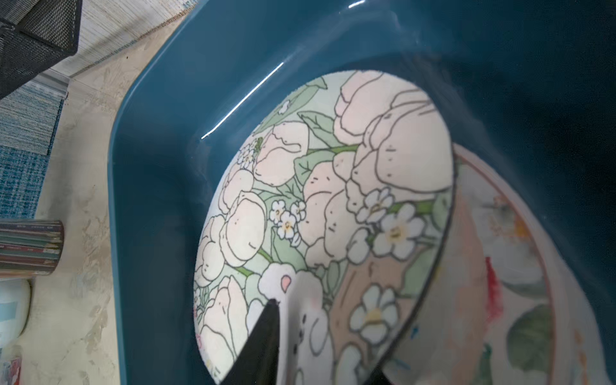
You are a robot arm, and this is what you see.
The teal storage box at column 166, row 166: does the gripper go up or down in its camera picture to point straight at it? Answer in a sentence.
Move the hand up.
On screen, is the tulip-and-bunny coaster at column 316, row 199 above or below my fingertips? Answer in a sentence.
In the shot, the tulip-and-bunny coaster at column 316, row 199 is above the fingertips.
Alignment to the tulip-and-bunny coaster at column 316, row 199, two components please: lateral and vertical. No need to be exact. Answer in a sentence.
Jog 6 mm right and 31 mm up.
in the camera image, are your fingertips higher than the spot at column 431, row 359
Yes.
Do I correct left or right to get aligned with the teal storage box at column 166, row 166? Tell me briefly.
Left, I think.
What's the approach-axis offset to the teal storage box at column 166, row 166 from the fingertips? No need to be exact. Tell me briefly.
Approximately 124 mm.
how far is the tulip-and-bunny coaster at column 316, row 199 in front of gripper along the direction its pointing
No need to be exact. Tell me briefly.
Around 41 mm forward.
